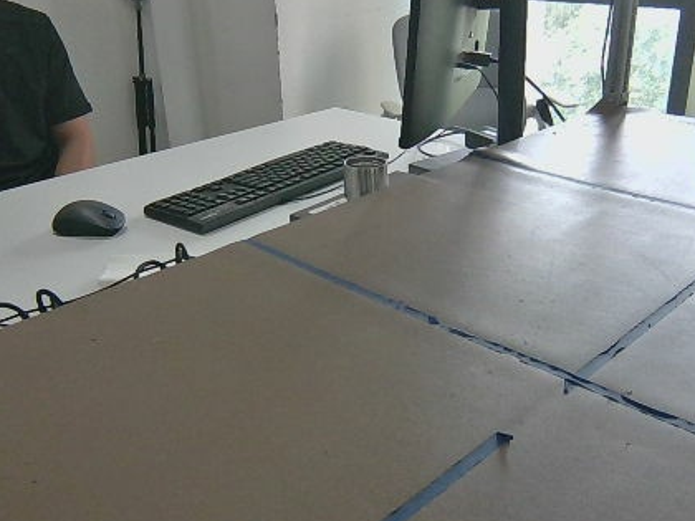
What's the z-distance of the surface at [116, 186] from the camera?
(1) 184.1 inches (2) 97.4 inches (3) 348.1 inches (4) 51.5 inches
4

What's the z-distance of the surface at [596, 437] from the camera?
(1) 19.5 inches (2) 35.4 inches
1

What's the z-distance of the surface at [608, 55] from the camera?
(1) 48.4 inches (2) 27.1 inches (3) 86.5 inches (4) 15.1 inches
1

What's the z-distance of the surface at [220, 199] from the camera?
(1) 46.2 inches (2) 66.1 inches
1

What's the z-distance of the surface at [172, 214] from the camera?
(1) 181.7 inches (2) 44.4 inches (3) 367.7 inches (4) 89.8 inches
2

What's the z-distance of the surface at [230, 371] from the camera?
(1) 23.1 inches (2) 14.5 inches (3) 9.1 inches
1

